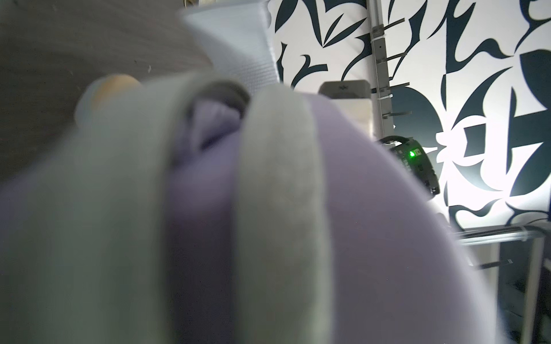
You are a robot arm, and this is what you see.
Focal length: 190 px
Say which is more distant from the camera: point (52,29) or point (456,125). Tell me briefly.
Point (456,125), I'd say.
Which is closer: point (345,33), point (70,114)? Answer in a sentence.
The closer one is point (70,114).
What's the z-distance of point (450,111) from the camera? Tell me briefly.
23.4 inches from the camera.
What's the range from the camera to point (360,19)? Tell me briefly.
Maybe 22.2 inches.
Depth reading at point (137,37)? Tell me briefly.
Estimated at 10.8 inches.
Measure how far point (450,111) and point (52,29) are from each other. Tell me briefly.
roughly 33.2 inches
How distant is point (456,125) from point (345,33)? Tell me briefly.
Roughly 17.3 inches.
